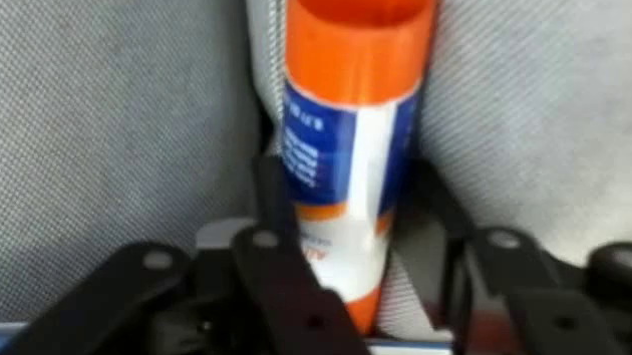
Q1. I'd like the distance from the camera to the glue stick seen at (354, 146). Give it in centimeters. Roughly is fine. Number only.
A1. 14

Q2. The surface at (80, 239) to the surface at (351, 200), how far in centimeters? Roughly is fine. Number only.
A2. 8

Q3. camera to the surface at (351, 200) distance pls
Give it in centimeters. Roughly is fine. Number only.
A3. 15

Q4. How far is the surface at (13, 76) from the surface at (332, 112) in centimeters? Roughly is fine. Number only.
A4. 8

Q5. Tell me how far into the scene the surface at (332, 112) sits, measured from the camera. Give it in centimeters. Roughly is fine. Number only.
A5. 14

